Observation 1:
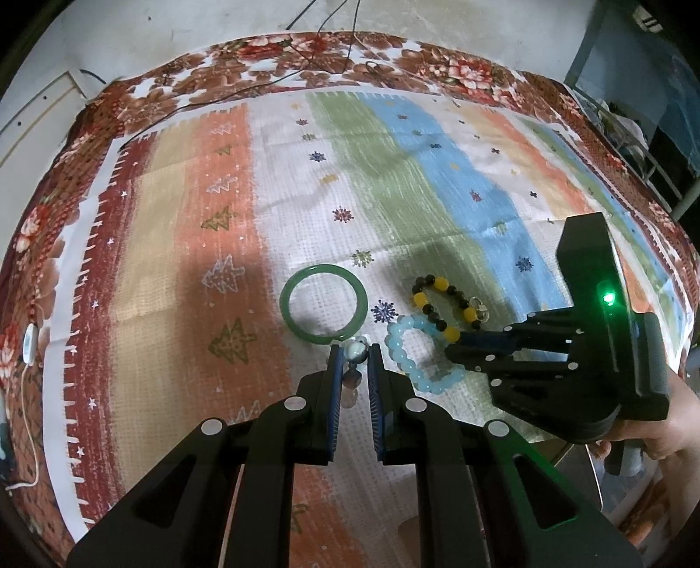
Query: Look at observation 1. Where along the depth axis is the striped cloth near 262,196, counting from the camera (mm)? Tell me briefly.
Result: 279 mm from the camera.
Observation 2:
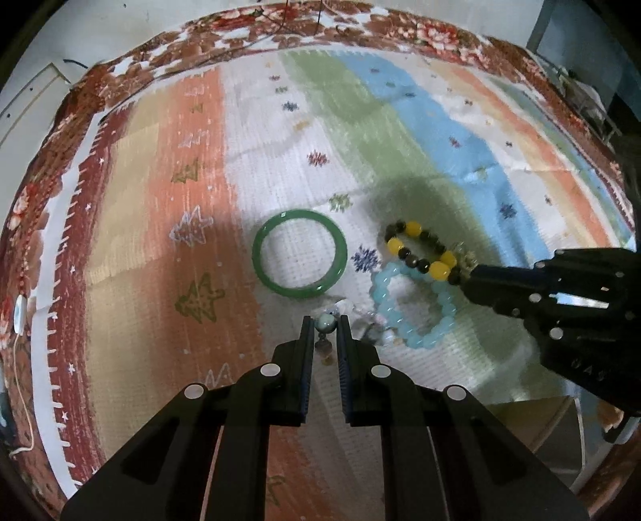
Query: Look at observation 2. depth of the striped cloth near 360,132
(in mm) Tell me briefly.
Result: 256 mm from the camera.
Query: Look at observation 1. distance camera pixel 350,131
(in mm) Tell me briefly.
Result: It's about 371 mm away.
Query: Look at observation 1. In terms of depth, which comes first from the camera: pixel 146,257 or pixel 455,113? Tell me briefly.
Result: pixel 146,257
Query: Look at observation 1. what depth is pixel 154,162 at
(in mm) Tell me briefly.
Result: I'd say 301 mm.
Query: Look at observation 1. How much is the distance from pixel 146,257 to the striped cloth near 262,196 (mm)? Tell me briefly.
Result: Just about 150 mm.
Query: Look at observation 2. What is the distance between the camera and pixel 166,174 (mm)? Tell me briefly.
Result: I'd estimate 214 mm.
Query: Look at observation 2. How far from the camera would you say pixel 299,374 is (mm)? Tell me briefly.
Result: Roughly 78 mm.
